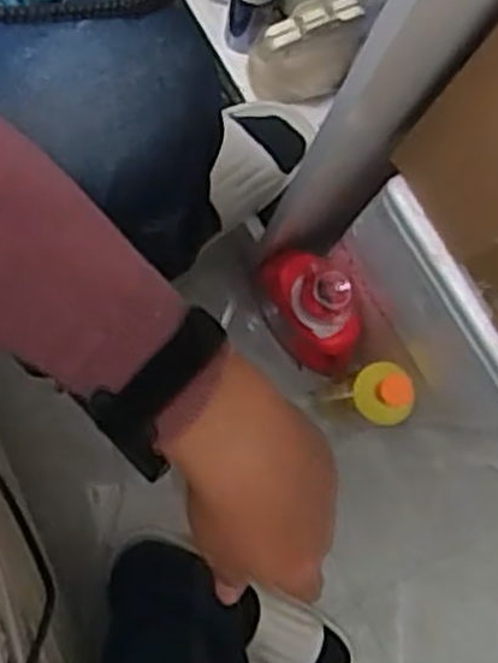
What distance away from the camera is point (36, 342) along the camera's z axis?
403mm

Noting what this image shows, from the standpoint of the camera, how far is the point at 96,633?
2.811ft

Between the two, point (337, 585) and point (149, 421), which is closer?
point (149, 421)

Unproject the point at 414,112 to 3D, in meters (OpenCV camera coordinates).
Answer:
(0.116, -0.155, 0.599)

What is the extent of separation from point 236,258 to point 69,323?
0.628 metres

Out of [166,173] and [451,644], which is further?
[451,644]

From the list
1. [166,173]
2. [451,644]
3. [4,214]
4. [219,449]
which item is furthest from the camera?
[451,644]

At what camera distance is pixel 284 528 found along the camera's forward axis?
0.459 m

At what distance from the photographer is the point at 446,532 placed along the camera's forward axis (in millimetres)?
1072

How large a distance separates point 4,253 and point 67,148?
91 mm

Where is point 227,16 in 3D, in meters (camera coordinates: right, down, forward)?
(-0.025, -0.382, 1.000)

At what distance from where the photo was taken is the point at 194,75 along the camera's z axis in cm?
47.1

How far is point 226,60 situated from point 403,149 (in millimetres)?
414

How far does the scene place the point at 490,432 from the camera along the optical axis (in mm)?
1087

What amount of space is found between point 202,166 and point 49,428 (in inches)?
23.35

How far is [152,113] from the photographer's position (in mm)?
453

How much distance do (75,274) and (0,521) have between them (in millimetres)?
307

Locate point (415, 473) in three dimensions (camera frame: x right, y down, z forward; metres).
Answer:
(0.196, 0.164, 1.079)

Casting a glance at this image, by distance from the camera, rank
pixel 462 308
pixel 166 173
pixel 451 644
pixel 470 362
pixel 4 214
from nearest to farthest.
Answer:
pixel 4 214
pixel 166 173
pixel 462 308
pixel 470 362
pixel 451 644

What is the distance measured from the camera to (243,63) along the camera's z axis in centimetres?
100.0

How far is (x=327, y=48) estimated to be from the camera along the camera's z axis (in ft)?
2.749

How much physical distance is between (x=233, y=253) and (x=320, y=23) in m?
0.310

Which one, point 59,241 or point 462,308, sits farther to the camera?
point 462,308
